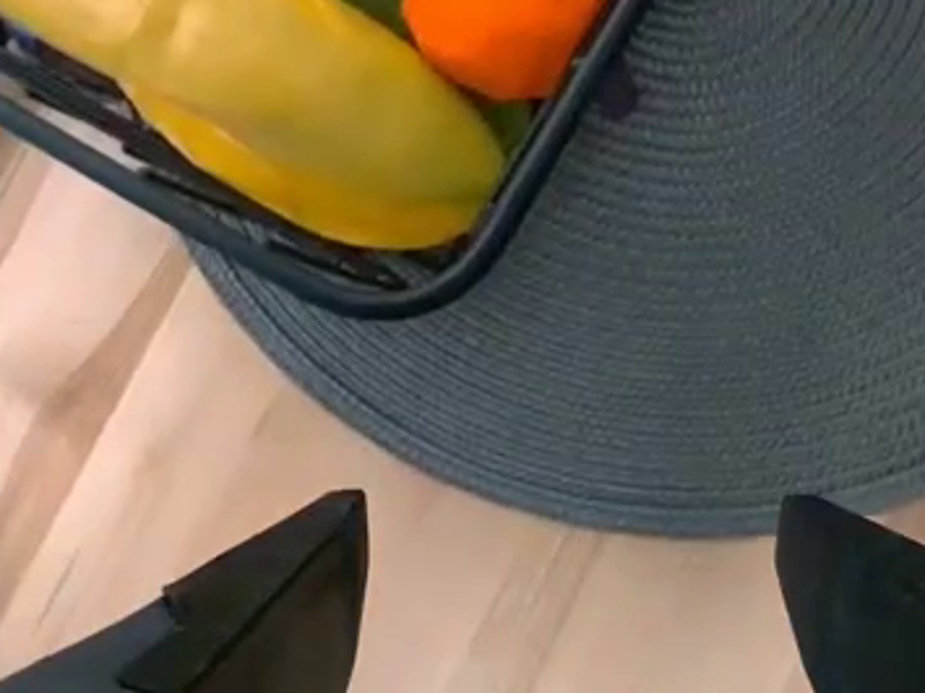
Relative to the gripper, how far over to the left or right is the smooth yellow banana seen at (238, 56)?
left: 6.2 centimeters
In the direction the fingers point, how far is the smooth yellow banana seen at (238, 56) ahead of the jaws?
~7.3 centimeters
